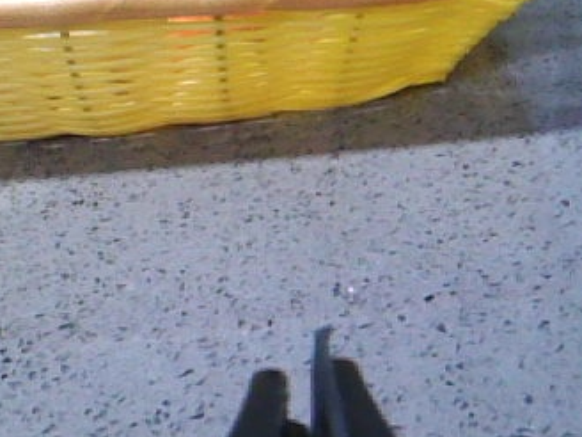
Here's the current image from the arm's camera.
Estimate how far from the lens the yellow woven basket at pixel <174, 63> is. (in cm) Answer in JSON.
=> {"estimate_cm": 26.6}
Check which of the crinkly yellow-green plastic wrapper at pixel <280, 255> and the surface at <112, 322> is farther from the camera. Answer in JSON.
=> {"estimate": null}
